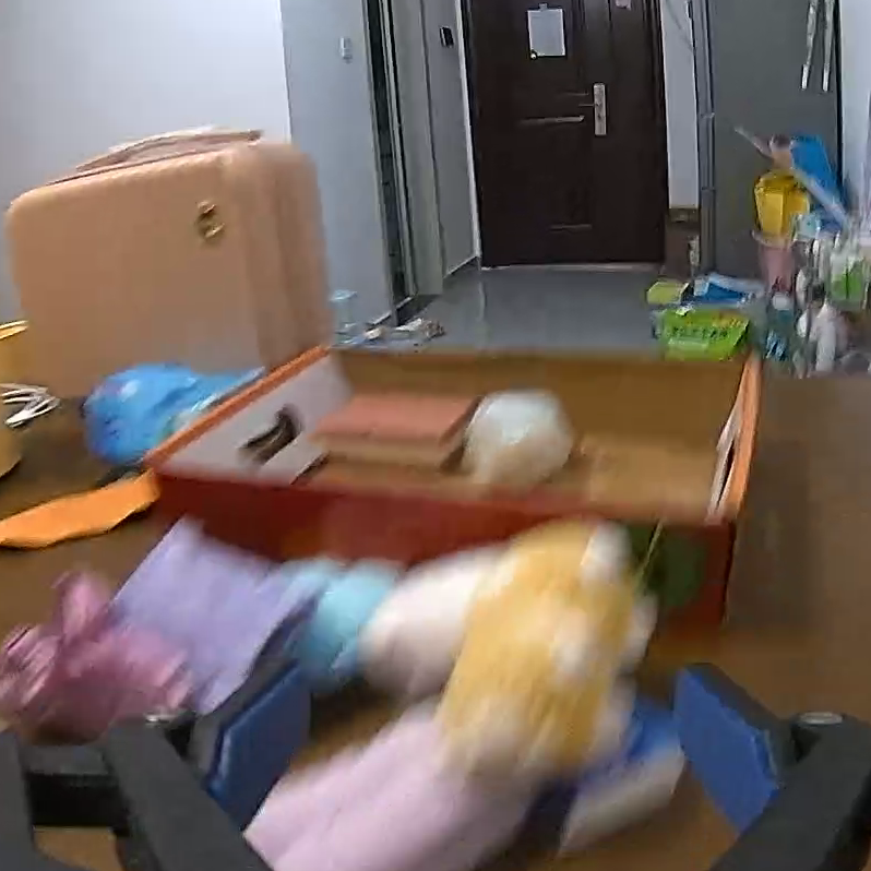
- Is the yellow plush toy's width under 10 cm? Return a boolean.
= True
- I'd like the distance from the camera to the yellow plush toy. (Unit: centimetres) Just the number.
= 25.3
